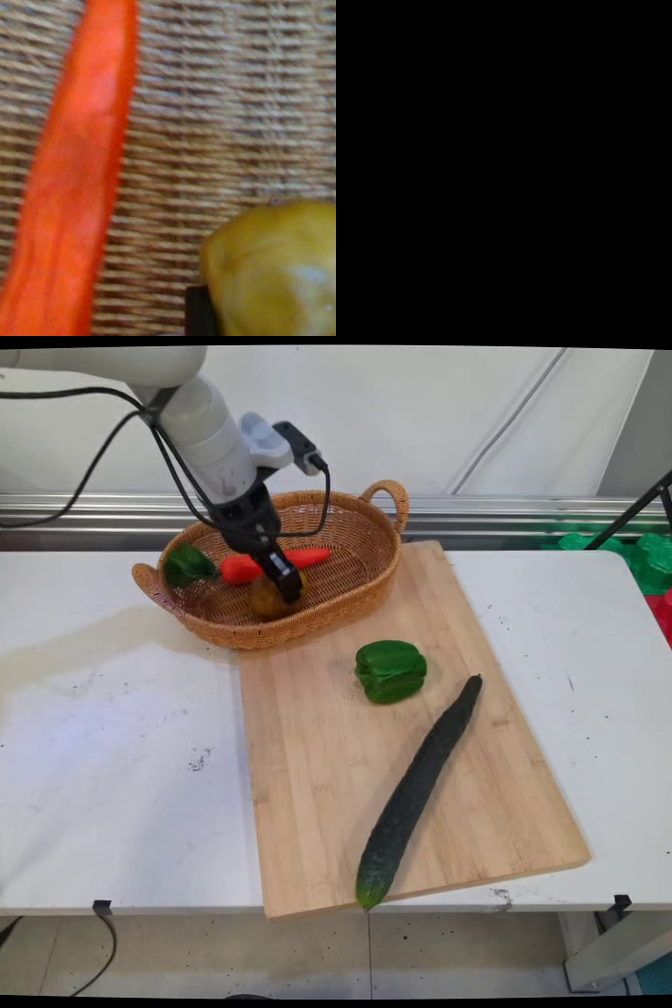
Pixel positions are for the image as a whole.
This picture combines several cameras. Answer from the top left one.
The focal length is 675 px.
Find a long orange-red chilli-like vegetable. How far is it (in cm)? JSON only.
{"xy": [64, 239], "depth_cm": 21.6}
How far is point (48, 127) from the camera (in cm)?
22.2
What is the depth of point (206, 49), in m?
0.240
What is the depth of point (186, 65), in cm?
24.1
